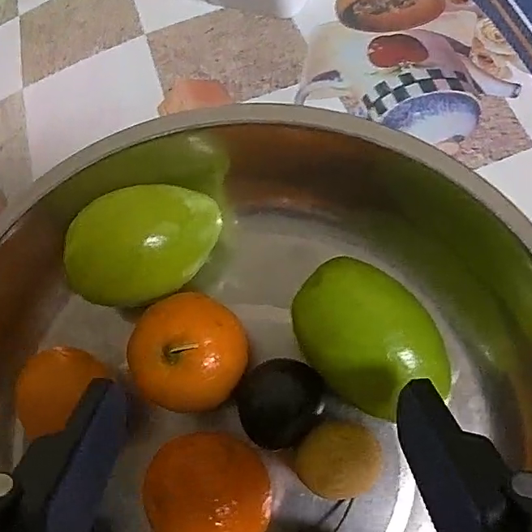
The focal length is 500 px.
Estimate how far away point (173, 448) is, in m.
0.133
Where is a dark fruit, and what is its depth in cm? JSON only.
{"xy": [280, 395], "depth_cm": 13.7}
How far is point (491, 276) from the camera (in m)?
0.143
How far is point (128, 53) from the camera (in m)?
0.211
